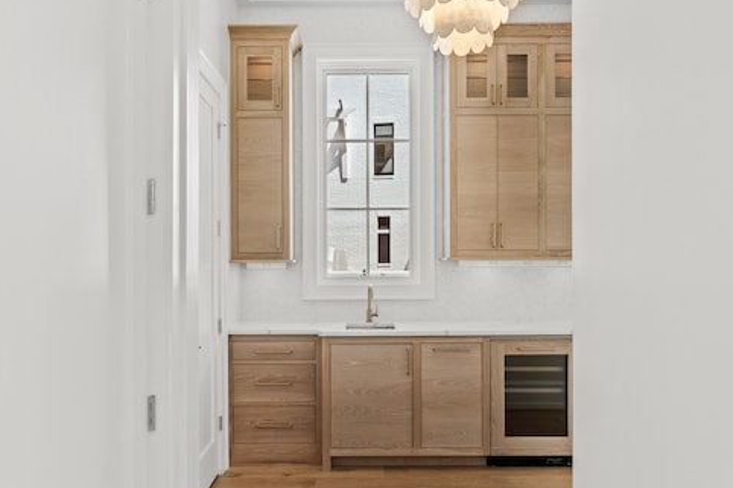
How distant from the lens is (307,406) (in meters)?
4.35

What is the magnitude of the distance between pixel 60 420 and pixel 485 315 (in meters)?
3.82

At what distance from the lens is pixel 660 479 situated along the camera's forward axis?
5.69ft

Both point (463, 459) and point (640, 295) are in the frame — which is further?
point (463, 459)

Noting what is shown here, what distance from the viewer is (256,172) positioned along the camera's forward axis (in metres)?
4.52

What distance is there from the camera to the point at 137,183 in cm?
191

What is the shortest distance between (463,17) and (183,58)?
178 cm

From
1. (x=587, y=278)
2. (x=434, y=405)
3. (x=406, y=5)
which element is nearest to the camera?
(x=587, y=278)

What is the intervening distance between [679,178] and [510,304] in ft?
11.1

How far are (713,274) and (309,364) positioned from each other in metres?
3.14

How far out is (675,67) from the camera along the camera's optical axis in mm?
1673

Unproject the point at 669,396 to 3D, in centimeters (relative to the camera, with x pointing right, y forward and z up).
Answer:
(71, 169, -36)

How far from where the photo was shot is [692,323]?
1.58m

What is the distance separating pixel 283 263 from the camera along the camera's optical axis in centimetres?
488

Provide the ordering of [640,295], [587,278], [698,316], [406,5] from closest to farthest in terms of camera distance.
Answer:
[698,316] < [640,295] < [587,278] < [406,5]

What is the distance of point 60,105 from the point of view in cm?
149

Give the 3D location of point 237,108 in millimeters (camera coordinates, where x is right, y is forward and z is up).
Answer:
(-802, 4508, 843)

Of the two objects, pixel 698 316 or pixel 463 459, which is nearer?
pixel 698 316

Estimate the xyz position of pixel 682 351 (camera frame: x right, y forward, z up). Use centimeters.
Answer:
(71, 162, -24)

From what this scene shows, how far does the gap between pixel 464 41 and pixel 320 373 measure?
2.07 meters

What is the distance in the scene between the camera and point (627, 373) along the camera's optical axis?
197 cm

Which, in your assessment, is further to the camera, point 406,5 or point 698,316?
point 406,5

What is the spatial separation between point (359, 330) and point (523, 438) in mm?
1187
